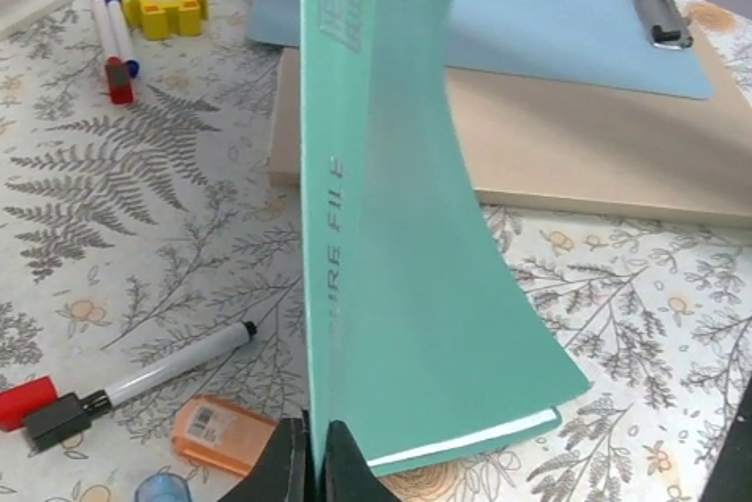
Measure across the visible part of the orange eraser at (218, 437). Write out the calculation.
True size ≈ 2.8 cm
Edge pixels: (206, 466), (234, 402)
Apparent size = √((234 − 206)² + (466 − 402)²) = 70 px
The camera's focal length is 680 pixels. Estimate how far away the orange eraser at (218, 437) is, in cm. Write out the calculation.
Distance = focal length × true size / apparent size = 680 × 2.8 / 70 = 27.2 cm
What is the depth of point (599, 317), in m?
0.34
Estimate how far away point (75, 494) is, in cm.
26.4
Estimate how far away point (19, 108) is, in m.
0.39
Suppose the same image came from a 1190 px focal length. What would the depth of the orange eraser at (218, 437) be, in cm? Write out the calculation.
Distance = focal length × true size / apparent size = 1190 × 2.8 / 70 = 47.6 cm
